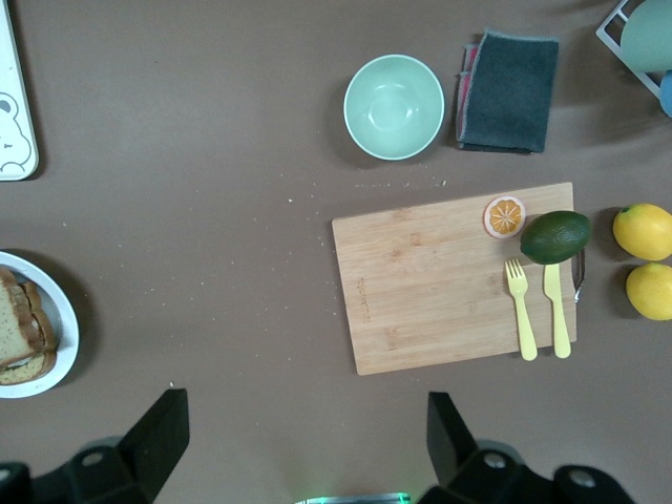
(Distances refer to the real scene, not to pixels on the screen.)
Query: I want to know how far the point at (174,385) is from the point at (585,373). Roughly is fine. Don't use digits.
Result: six hundred thirty-four millimetres
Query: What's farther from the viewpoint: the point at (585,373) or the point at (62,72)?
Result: the point at (585,373)
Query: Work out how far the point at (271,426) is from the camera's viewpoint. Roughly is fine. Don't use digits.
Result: six hundred forty-one millimetres
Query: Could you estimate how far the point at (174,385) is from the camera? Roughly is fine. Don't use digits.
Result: six hundred twenty-five millimetres
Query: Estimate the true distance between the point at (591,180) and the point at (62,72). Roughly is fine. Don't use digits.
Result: seven hundred eighteen millimetres
